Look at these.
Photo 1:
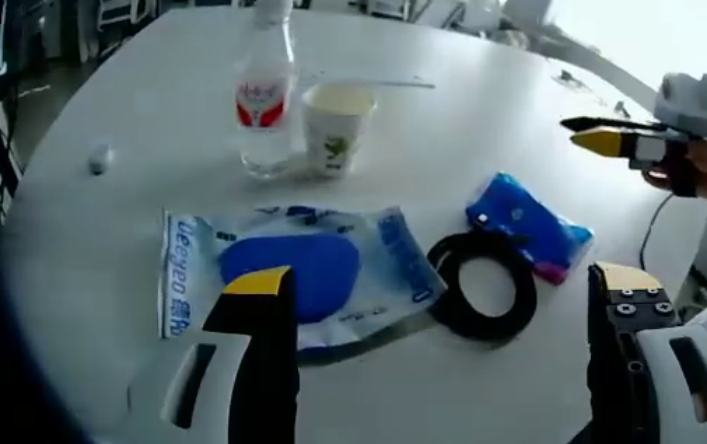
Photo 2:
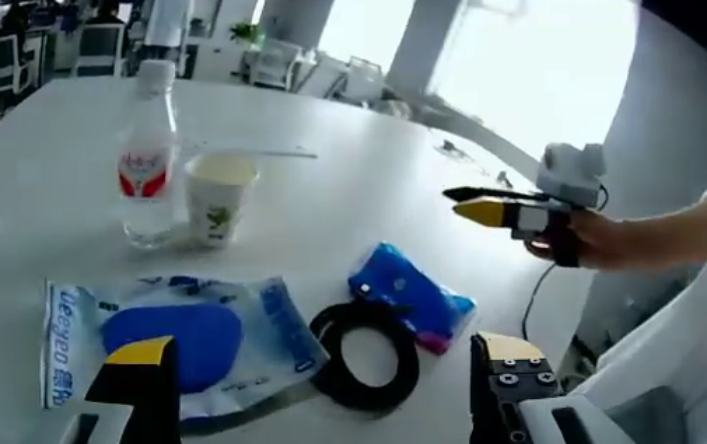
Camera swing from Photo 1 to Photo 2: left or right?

right

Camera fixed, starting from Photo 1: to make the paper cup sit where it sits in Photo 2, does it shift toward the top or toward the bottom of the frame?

toward the bottom

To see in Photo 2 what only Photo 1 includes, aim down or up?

down

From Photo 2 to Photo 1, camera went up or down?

down

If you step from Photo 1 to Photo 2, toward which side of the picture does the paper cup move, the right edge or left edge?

left edge

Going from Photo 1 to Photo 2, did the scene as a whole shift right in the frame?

no

